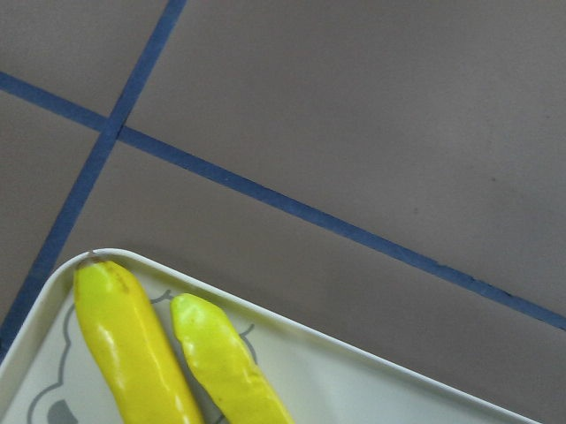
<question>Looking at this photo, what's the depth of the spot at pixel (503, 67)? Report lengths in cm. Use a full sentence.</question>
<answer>The distance from the camera to the spot at pixel (503, 67) is 32.6 cm.</answer>
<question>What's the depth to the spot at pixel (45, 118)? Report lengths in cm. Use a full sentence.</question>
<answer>Looking through the camera, the spot at pixel (45, 118) is about 23.8 cm away.</answer>
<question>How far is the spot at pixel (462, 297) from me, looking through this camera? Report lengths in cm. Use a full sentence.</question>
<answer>Seen from the camera, the spot at pixel (462, 297) lies at a depth of 29.3 cm.</answer>
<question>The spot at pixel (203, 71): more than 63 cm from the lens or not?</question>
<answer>No.</answer>
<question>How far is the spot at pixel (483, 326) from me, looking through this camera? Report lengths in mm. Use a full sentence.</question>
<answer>The distance between the lens and the spot at pixel (483, 326) is 294 mm.</answer>
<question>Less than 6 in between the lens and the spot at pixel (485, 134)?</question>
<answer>No.</answer>
